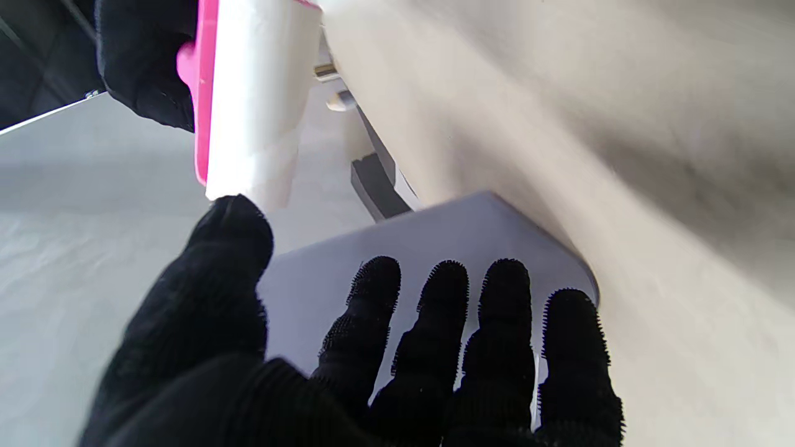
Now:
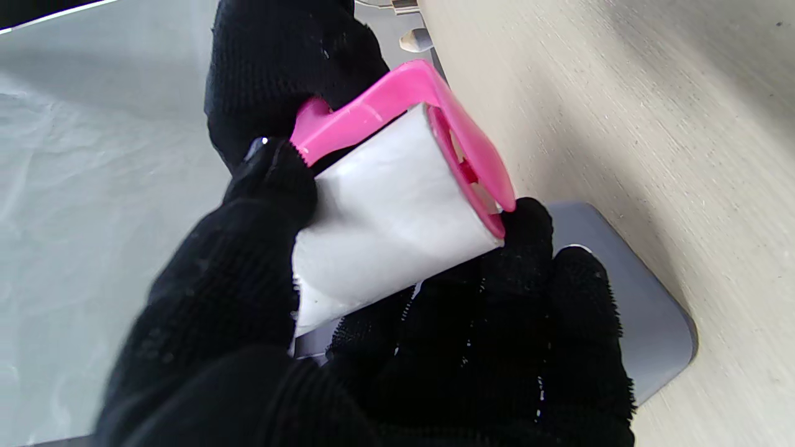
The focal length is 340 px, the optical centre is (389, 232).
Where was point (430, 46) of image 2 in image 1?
[355, 104]
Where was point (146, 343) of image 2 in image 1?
on the gripper
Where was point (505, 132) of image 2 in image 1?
[422, 155]
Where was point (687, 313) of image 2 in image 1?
[582, 257]
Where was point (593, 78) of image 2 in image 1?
[460, 84]
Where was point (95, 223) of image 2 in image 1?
[38, 324]
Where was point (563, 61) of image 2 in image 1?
[438, 79]
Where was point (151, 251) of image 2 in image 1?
[99, 342]
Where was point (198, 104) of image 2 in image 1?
[143, 191]
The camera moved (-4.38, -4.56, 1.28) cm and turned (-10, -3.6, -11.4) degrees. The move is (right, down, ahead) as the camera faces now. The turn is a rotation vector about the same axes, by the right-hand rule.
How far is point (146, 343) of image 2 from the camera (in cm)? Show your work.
In image 1: it moves with the camera, so can't triangulate
Depth by eye ~ 5.6 cm
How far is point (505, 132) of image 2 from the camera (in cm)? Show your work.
In image 1: (422, 155)
Lens distortion: small
Corrected for the turn = (422, 155) rotated by (10, 3.6, 11.4) degrees = (468, 100)
Disparity in x = 468 - 505 = -37 px
Pixels from centre = 468 - 389 = 79 px
Depth = (focal length * move right - pixels from centre * move ahead) / disparity = (340 * (-4.38) - 79 * 1.28) / (-37) = (-1489.2 - 101.12) / (-37) = -1590.32 / (-37) = 43.0 cm
